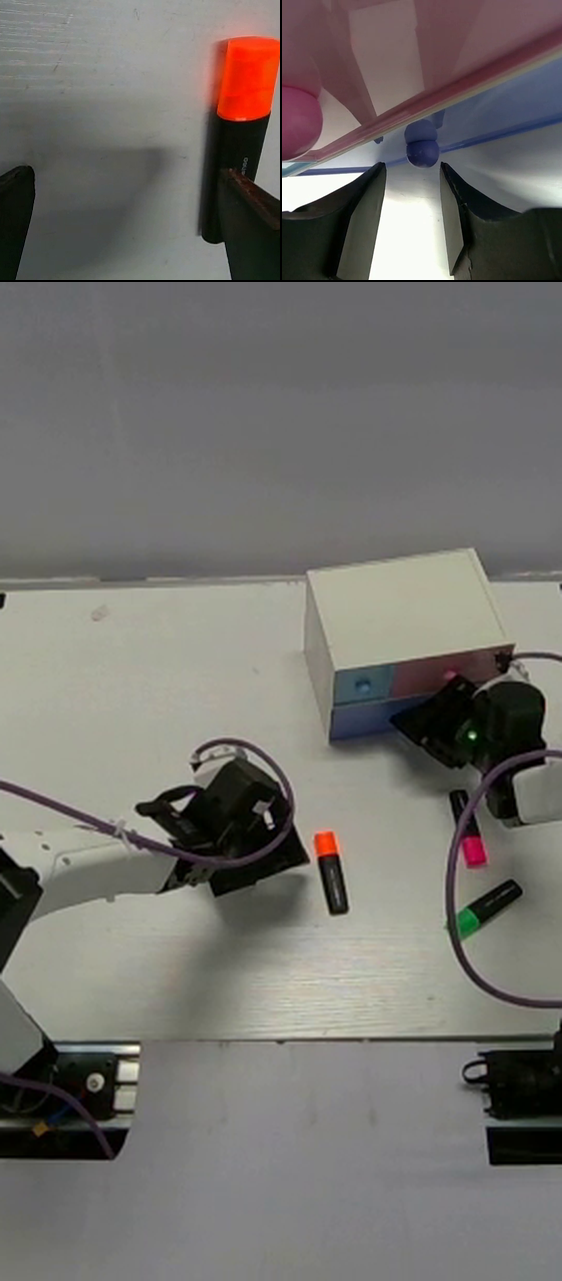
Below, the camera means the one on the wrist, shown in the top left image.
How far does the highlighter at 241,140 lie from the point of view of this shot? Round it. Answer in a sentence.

Along the camera's viewing axis, the highlighter at 241,140 is 17 cm out.

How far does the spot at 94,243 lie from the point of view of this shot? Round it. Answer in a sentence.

Along the camera's viewing axis, the spot at 94,243 is 18 cm out.

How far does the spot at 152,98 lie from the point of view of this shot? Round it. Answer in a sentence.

Along the camera's viewing axis, the spot at 152,98 is 16 cm out.

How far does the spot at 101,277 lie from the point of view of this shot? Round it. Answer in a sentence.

Along the camera's viewing axis, the spot at 101,277 is 19 cm out.

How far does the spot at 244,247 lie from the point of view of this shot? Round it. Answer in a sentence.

Along the camera's viewing axis, the spot at 244,247 is 11 cm out.

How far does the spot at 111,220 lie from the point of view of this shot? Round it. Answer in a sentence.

Along the camera's viewing axis, the spot at 111,220 is 18 cm out.

